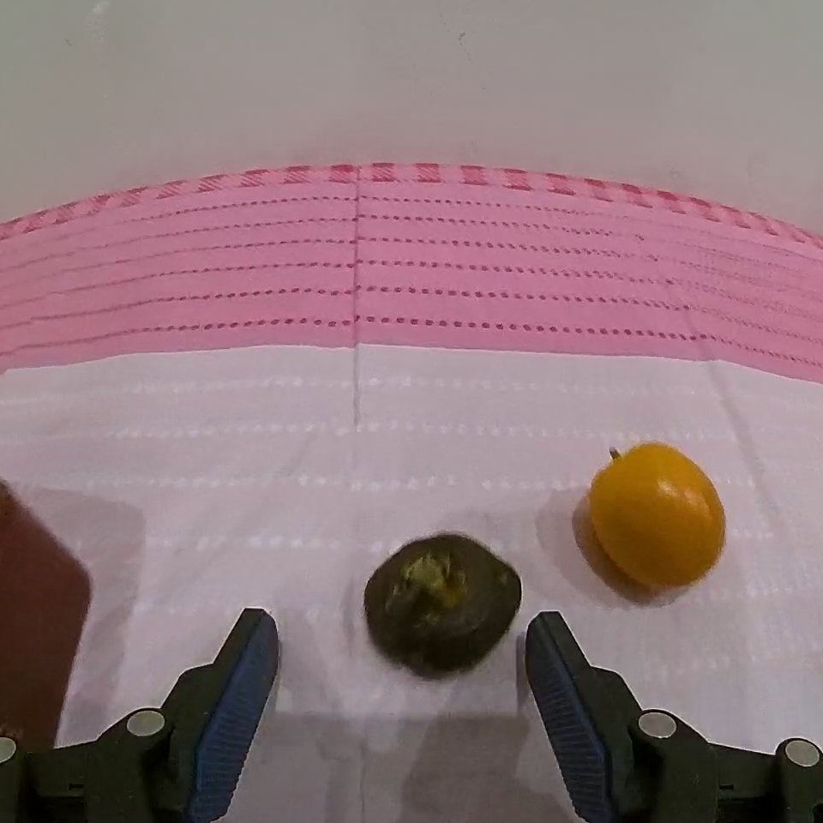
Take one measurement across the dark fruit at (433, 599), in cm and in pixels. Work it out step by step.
Actual size ≈ 3.3 cm
Edges: (383, 562), (494, 645)
Size in pixels = √((494 − 383)² + (645 − 562)²) = 139 px
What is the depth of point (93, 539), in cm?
14.0
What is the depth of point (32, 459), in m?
0.15
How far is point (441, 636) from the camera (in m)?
0.11
